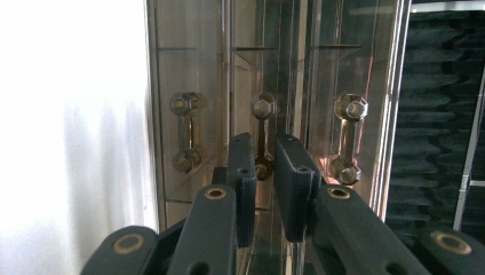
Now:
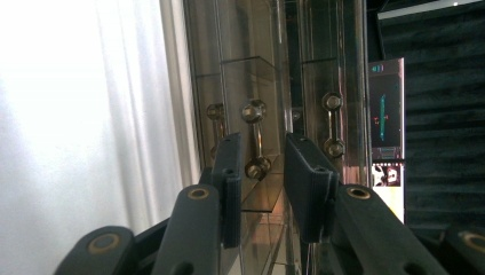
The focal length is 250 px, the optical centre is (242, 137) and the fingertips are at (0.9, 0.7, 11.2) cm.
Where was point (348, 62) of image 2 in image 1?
[377, 52]
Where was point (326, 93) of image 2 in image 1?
[345, 94]
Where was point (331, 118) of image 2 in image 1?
[344, 129]
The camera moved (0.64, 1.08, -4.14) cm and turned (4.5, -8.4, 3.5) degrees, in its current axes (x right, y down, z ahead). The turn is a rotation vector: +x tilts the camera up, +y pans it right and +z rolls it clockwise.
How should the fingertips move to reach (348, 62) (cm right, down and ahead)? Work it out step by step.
Same point in image 1: (377, 52)
Lens distortion: small
Corrected for the turn = (377, 52) rotated by (-4.5, 8.4, -3.5) degrees = (419, 57)
Disparity in x = 419 − 348 = 71 px
Pixels from centre = 419 − 242 = 177 px
Depth = (focal length × move right − pixels from centre × move ahead) ÷ disparity = (250 × 0.64 − 177 × (-4.14)) ÷ 71 = (160 − (-732.78)) ÷ 71 = 892.78 ÷ 71 = 12.6 cm
Right of the camera = (x − centre x) × depth ÷ focal length = (348 − 242) × 12.6 ÷ 250 = 5.3 cm
Down from the camera = (y − centre y) × depth ÷ focal length = (62 − 137) × 12.6 ÷ 250 = -3.8 cm
Offset = (right, down, depth) − fingertips = (5.3, -3.8, 12.6) − (0.9, 0.7, 11.2) = (4.4, -4.5, 1.4) cm
Between the fingers? no
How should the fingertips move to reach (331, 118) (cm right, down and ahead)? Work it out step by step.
Same point in image 1: (344, 129)
Lens distortion: small
Corrected for the turn = (344, 129) rotated by (-4.5, 8.4, -3.5) degrees = (390, 141)
Disparity in x = 390 − 331 = 59 px
Pixels from centre = 390 − 242 = 148 px
Depth = (focal length × move right − pixels from centre × move ahead) ÷ disparity = (250 × 0.64 − 148 × (-4.14)) ÷ 59 = (160 − (-612.72)) ÷ 59 = 772.72 ÷ 59 = 13.1 cm
Right of the camera = (x − centre x) × depth ÷ focal length = (331 − 242) × 13.1 ÷ 250 = 4.7 cm
Down from the camera = (y − centre y) × depth ÷ focal length = (118 − 137) × 13.1 ÷ 250 = -1.0 cm
Offset = (right, down, depth) − fingertips = (4.7, -1.0, 13.1) − (0.9, 0.7, 11.2) = (3.8, -1.7, 1.9) cm
Between the fingers? no
